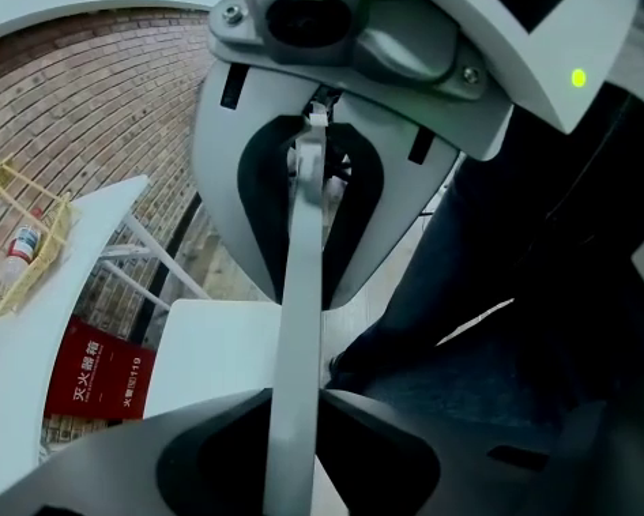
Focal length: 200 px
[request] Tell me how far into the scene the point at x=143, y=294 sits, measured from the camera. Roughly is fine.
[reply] 73cm.
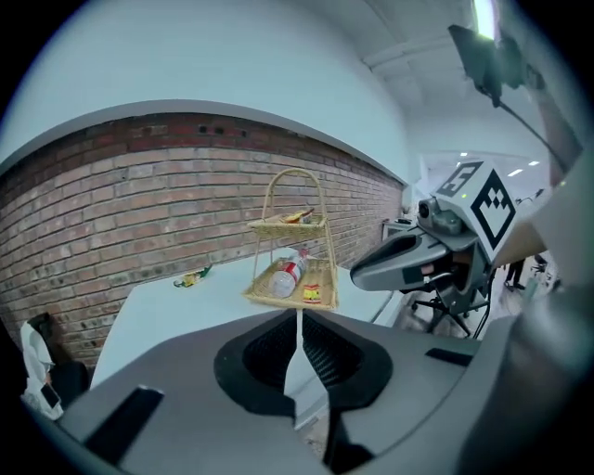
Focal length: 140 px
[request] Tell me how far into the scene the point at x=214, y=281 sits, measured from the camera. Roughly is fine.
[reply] 46cm.
